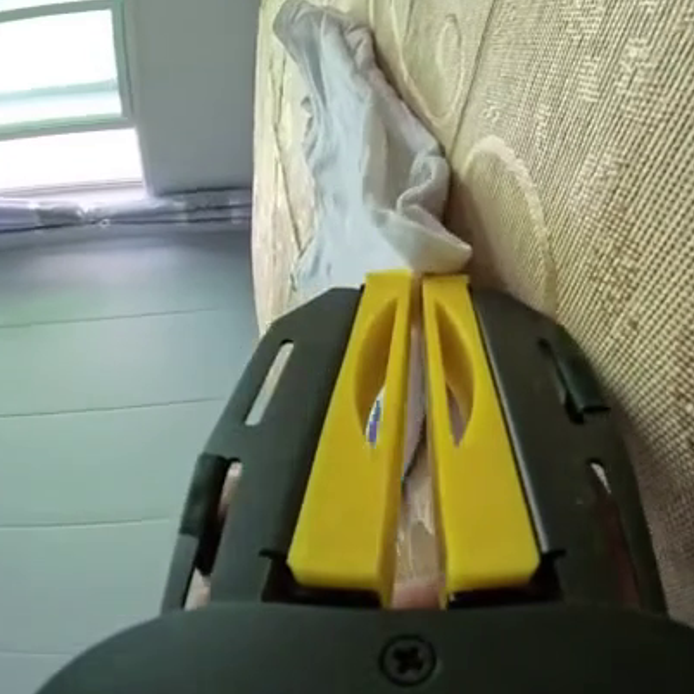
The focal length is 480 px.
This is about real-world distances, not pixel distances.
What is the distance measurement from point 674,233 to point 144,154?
378.1 cm

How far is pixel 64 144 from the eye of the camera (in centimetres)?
318.4

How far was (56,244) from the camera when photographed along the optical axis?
355.9 cm

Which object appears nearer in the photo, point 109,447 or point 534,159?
point 534,159

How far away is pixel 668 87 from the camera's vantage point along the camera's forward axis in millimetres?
106

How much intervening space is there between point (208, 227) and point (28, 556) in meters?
2.631

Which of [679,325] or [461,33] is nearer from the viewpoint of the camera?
[679,325]

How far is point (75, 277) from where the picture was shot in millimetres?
3431

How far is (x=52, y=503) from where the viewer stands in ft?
8.418

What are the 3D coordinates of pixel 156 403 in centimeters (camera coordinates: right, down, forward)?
(-123.2, 36.8, 302.7)

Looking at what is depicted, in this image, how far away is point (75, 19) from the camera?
2.452 m

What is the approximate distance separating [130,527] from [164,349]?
47.33 inches

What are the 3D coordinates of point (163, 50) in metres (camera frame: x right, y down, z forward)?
(-1.217, -1.797, 2.597)

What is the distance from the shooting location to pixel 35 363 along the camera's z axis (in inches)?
118.87

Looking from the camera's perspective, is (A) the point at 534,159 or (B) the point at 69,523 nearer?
(A) the point at 534,159

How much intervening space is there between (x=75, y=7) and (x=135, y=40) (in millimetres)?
483

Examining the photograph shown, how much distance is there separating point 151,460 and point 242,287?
1415 mm

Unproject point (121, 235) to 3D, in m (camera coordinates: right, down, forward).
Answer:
(-1.832, -0.850, 3.649)

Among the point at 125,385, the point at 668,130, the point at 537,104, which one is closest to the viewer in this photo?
the point at 668,130

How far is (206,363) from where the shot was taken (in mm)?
3237

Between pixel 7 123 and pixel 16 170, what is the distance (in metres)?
0.443

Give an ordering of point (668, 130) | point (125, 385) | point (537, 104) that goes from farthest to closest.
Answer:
point (125, 385), point (537, 104), point (668, 130)

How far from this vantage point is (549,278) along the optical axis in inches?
7.30
